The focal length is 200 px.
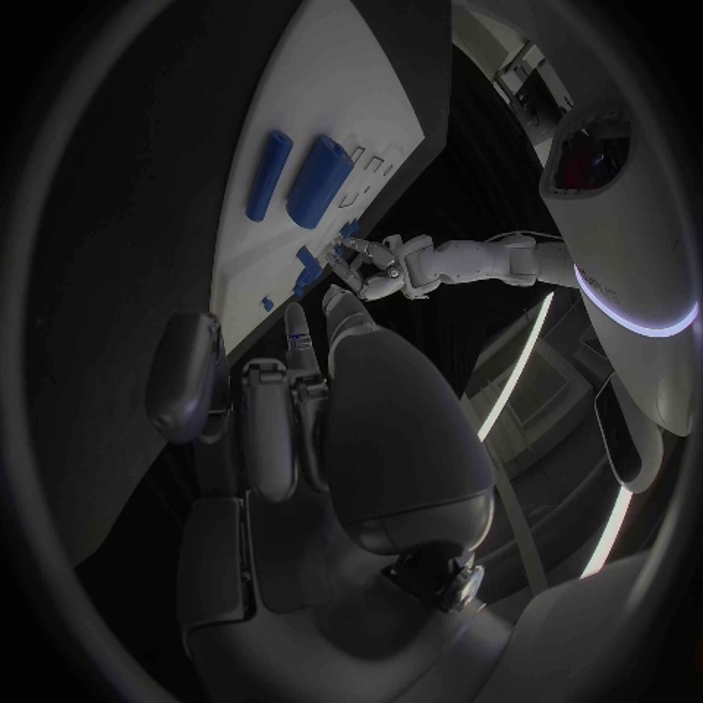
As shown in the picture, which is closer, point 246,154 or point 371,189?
point 246,154

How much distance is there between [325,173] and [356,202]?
0.678 ft

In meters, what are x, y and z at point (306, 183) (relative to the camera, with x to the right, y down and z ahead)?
(-0.029, -0.098, 0.124)

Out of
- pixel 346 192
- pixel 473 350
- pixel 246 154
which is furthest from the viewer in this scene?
pixel 473 350

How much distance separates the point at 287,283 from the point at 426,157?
20.46 inches

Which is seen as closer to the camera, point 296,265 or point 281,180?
point 281,180

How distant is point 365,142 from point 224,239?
159mm

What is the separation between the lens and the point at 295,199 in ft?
0.439

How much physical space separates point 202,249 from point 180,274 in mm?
20

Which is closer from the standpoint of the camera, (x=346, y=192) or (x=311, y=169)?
(x=311, y=169)

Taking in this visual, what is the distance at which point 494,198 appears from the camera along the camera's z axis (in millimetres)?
1012

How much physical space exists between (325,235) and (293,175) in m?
0.192

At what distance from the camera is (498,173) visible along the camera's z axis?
894 millimetres

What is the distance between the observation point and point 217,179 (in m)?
0.077

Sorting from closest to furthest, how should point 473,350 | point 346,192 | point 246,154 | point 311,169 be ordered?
point 246,154
point 311,169
point 346,192
point 473,350

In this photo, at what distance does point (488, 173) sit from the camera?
3.088ft

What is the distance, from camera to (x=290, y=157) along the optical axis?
10.6 cm

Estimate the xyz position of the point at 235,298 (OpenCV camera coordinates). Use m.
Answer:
(-0.105, -0.040, 0.166)

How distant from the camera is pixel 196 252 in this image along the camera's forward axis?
0.102 metres

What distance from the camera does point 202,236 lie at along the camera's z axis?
0.098 m

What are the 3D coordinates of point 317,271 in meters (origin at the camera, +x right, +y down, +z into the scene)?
(-0.037, -0.080, 0.241)

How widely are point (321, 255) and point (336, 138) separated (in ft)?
0.914

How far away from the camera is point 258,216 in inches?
4.24
